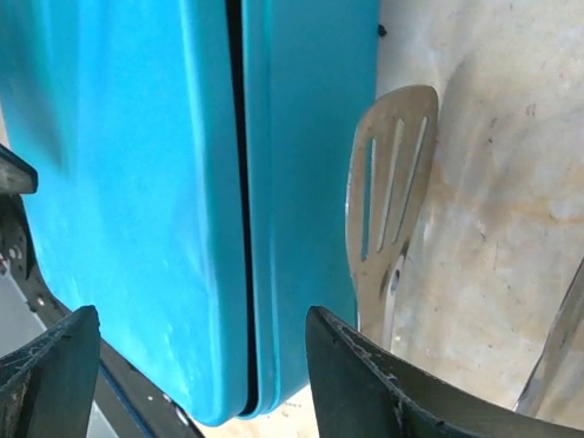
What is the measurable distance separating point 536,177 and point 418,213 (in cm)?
3.9

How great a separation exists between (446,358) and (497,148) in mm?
80

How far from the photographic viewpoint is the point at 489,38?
6.25 inches

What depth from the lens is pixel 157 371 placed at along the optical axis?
8.13 inches

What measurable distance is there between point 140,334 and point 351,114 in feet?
0.405

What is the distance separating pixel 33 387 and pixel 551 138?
0.148 meters

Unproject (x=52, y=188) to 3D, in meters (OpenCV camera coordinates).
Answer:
(-0.118, -0.015, 0.239)

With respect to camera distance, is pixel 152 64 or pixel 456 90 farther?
pixel 456 90

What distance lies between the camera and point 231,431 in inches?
12.50

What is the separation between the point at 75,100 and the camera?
0.629ft

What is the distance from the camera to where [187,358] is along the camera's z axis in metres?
0.183

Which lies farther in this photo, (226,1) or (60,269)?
(60,269)

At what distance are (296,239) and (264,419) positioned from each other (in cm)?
16.5

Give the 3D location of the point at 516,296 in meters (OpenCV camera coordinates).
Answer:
(0.071, 0.025, 0.175)

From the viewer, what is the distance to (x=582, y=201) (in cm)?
15.5

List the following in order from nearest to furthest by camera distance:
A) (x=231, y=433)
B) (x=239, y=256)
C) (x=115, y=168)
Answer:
(x=239, y=256) → (x=115, y=168) → (x=231, y=433)

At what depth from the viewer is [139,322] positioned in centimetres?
20.6

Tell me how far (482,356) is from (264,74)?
12.5cm

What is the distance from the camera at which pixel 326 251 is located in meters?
0.180

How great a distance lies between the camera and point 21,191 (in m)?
0.220

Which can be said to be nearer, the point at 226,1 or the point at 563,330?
the point at 226,1

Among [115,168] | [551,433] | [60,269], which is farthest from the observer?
[60,269]

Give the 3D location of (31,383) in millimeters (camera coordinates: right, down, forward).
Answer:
(-46, 29, 83)
